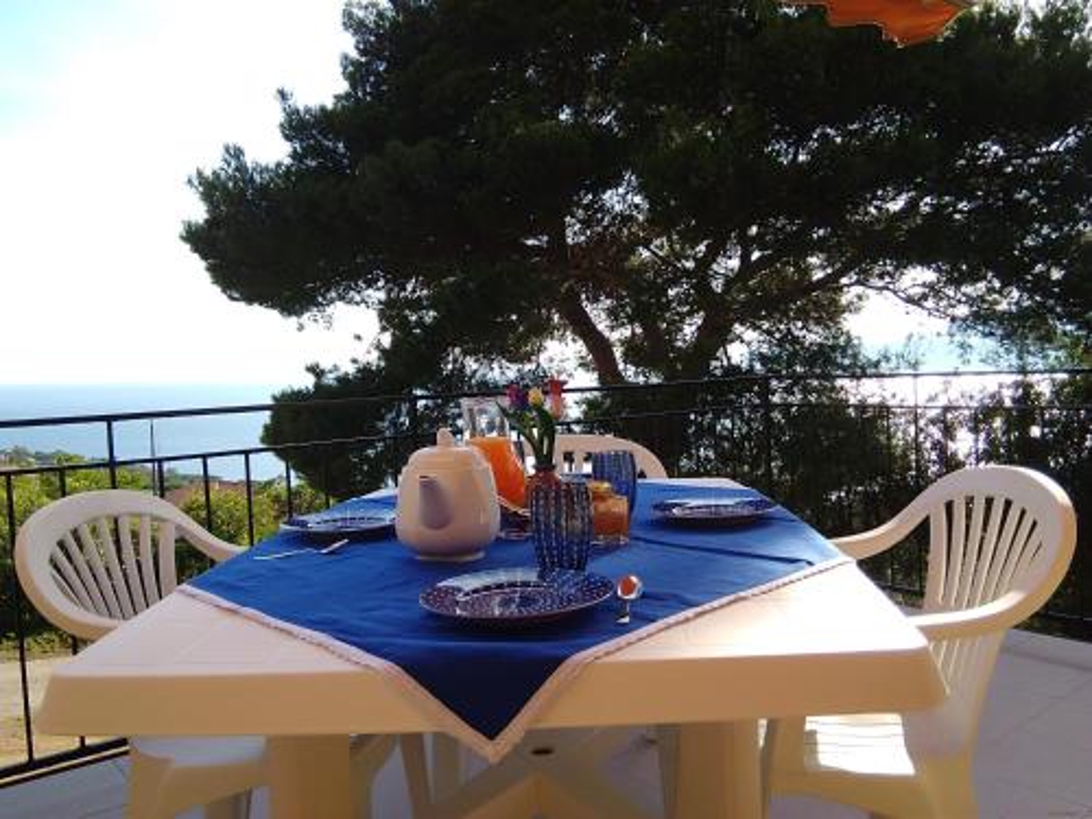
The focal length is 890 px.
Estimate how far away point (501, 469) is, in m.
1.69
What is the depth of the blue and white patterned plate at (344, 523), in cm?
164.6
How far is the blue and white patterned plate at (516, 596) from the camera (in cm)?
108.4
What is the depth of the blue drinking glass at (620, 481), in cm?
167.0
